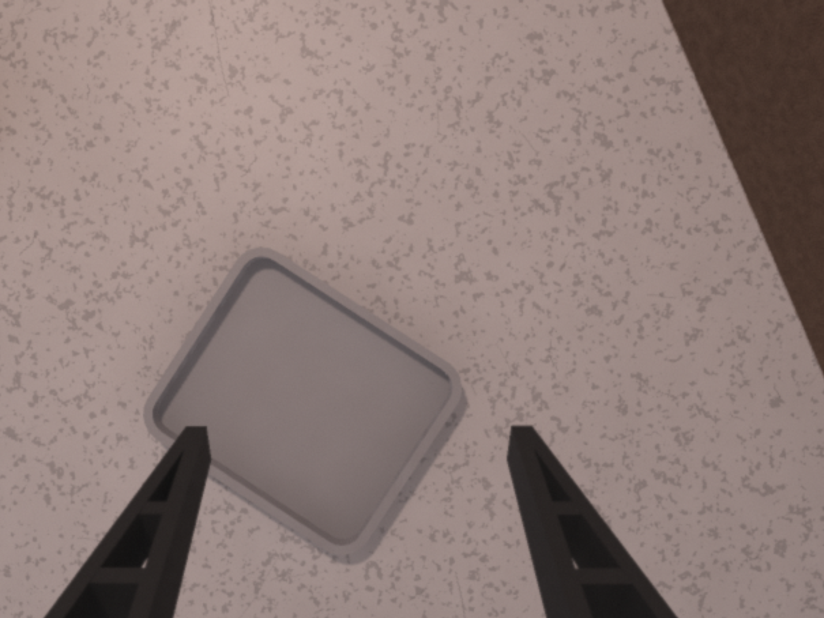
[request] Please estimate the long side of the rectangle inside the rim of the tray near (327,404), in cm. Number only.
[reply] 13.2
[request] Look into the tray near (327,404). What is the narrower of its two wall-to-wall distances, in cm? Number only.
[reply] 11.1
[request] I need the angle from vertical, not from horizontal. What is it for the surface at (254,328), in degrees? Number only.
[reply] 90
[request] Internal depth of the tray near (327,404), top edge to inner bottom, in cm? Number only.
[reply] 1.2
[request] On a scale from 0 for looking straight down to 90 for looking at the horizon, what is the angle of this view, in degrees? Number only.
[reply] 4
